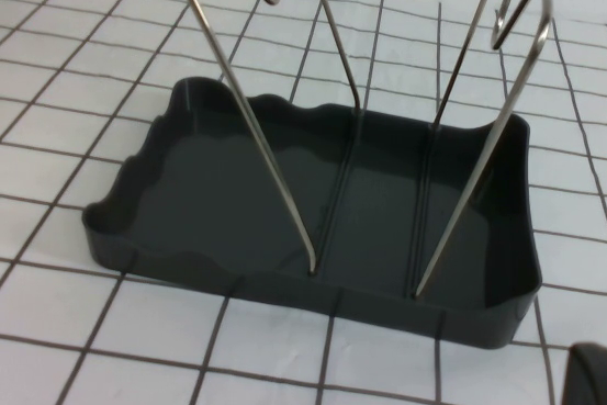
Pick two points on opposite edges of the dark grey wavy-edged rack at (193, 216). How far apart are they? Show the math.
Actual size ≈ 22.7 cm
Edges: (129, 158), (533, 238)
Size in the image = sqrt((533 - 129)^2 + (238 - 158)^2) = 412 px
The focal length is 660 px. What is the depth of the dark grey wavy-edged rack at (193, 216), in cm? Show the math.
Depth = focal length * actual size / size in the image = 660 * 22.7 / 412 = 36.4 cm
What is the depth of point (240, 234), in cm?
36.0
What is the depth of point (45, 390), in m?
0.280
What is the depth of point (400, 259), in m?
0.363
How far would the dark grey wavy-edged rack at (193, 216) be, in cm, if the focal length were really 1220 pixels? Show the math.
Depth = focal length * actual size / size in the image = 1220 * 22.7 / 412 = 67.2 cm
